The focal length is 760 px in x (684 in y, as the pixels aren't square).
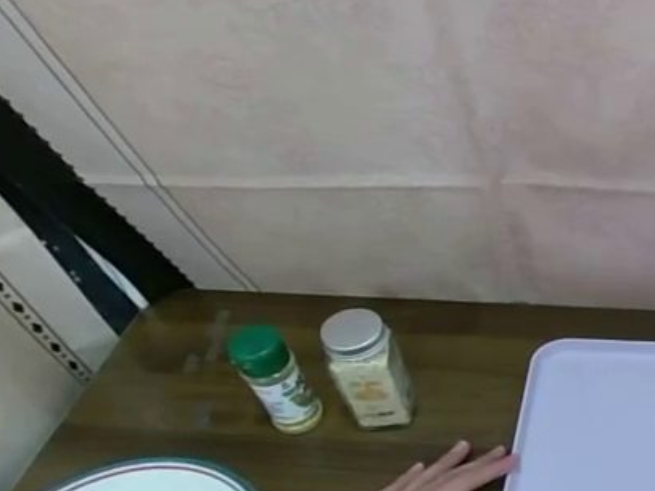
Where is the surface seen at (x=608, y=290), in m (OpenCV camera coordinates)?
(0.228, 0.036, 0.621)

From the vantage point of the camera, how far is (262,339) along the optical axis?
572 millimetres

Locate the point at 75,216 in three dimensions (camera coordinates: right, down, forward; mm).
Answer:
(-185, -19, 718)

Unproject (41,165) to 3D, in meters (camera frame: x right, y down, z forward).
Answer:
(-0.192, -0.058, 0.676)

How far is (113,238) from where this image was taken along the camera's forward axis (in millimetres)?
742

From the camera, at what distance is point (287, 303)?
29.62 inches

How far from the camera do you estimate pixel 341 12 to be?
0.484 m

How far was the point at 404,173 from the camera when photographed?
1.881 ft

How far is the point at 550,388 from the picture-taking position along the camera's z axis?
0.560 m

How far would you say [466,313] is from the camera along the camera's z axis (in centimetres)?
68.9

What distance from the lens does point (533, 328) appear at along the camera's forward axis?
2.132 feet

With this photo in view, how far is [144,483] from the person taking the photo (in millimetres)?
611
